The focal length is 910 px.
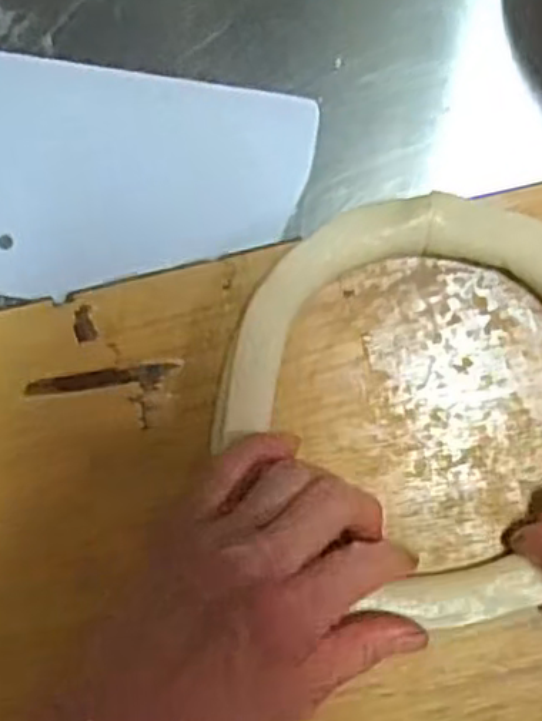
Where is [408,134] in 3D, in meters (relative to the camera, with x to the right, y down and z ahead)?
(0.059, -0.097, 0.392)

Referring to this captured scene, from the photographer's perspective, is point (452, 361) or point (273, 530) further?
point (452, 361)

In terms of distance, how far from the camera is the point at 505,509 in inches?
14.79

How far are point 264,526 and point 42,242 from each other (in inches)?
6.38

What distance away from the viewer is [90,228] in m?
0.39

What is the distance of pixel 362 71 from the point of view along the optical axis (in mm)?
392

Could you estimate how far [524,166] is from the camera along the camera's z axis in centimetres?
39.2

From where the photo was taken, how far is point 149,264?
1.293ft

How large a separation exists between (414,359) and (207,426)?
91mm

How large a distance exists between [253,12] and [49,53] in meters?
0.09

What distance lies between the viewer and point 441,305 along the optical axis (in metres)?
0.38

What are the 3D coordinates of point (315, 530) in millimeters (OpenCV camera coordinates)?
(16, 62, 329)

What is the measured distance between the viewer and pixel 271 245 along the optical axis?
38.8 cm

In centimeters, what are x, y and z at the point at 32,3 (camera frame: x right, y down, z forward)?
(-10.3, -15.4, 40.0)

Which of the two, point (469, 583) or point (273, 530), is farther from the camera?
point (469, 583)

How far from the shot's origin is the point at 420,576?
14.70 inches

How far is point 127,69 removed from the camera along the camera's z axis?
0.40 meters

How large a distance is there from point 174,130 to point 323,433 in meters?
0.14
